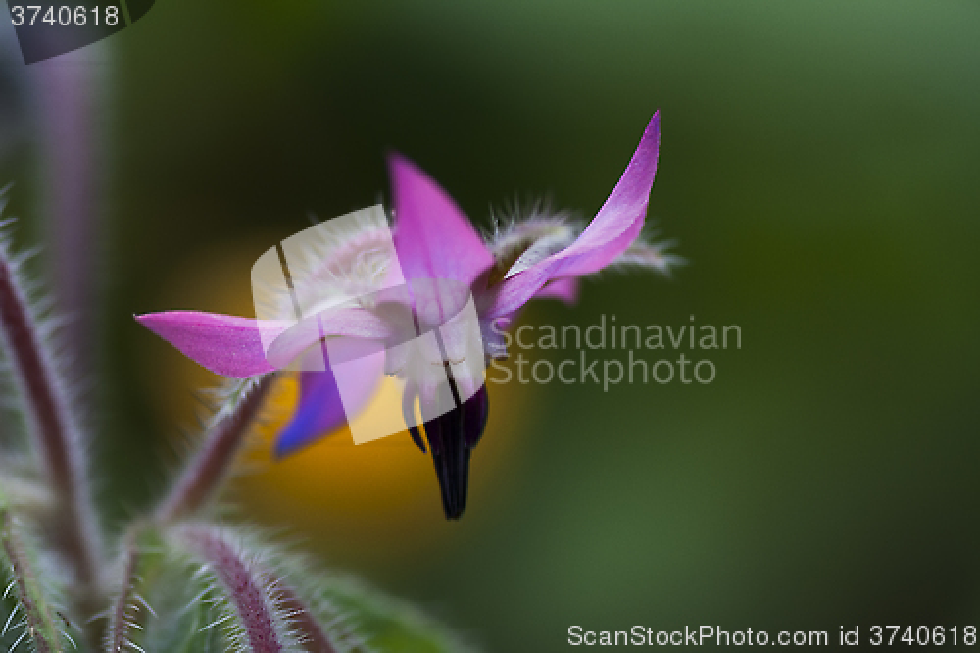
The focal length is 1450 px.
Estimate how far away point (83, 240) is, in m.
0.111
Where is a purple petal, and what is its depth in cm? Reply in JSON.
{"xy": [592, 238], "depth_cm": 6.8}
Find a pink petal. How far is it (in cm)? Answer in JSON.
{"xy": [251, 334], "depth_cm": 6.9}
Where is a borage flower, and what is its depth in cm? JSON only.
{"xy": [432, 306], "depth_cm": 7.1}
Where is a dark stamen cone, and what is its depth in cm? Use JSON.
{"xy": [457, 450], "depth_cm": 7.5}
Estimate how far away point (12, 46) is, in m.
0.108
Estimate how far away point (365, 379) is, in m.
0.080
